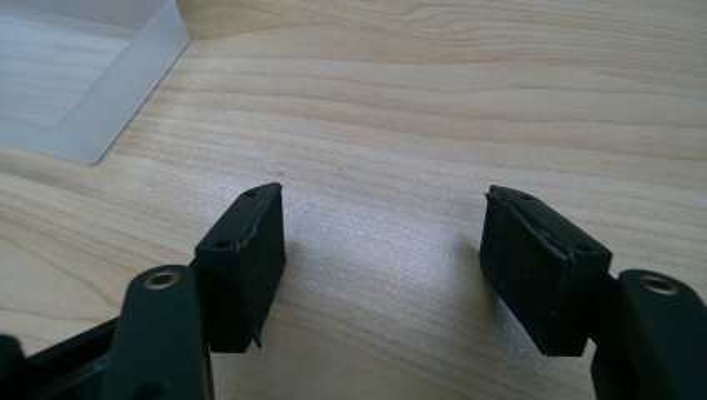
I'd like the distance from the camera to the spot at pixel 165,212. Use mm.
115 millimeters
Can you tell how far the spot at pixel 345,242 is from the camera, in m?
0.110 meters
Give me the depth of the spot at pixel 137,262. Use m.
0.107 meters
